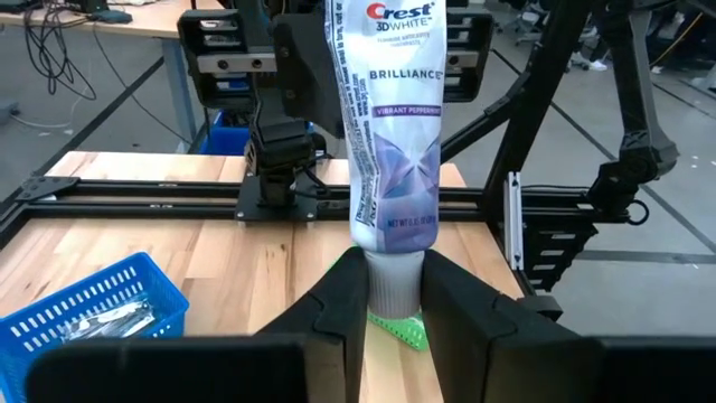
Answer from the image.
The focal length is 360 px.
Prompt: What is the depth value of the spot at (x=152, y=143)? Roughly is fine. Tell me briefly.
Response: The camera is 224 cm from the spot at (x=152, y=143).

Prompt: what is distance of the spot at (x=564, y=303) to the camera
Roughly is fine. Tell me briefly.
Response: The depth is 157 cm.

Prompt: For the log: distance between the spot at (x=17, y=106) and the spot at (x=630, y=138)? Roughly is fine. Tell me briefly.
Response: roughly 333 cm

